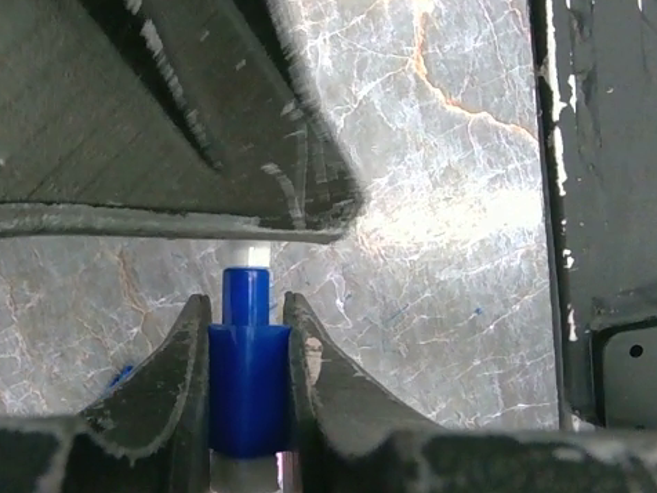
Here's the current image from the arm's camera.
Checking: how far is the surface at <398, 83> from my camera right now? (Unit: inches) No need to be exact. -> About 10 inches.
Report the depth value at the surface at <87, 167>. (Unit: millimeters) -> 77 millimeters or so.
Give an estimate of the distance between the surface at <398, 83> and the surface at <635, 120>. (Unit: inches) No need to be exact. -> About 4 inches.
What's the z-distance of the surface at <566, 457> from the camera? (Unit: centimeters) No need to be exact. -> The camera is 4 centimeters from the surface at <566, 457>.
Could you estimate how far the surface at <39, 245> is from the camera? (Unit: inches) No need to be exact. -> It's 10 inches away.
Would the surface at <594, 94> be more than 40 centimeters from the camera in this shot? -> no
